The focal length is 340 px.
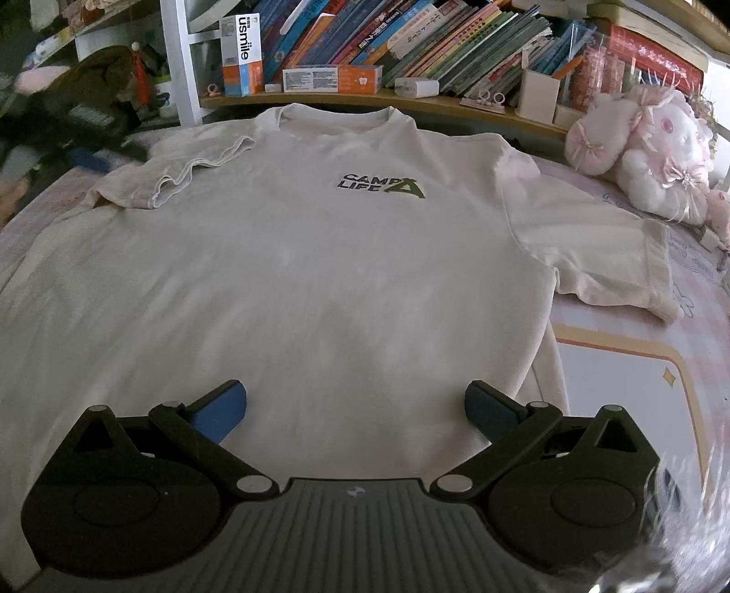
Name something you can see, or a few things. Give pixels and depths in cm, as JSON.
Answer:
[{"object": "dark chest logo", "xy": [381, 183], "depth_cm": 28.9}, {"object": "cream T-shirt", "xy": [320, 256], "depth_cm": 21.7}, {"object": "white post", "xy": [180, 64], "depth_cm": 40.8}]

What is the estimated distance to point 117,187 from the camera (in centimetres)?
28.8

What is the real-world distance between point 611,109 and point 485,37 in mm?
207

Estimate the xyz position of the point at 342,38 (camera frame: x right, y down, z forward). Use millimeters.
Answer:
(-17, -411, 410)

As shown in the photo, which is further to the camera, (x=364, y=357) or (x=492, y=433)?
(x=364, y=357)

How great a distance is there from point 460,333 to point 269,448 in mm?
108

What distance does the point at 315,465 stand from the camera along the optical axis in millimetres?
125

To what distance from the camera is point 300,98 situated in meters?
0.443

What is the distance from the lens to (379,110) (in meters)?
0.443

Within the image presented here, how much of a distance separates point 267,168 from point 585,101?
446 millimetres

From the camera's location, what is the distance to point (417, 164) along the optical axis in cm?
31.7

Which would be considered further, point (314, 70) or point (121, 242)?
point (314, 70)

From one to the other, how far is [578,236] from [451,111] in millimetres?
263

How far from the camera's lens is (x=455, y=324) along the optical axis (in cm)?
17.5

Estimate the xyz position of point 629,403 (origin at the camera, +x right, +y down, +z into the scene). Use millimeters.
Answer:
(157, 57, 139)

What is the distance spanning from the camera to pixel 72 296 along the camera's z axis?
19.6cm

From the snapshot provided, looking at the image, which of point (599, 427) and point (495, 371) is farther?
point (495, 371)

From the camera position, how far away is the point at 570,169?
358 millimetres
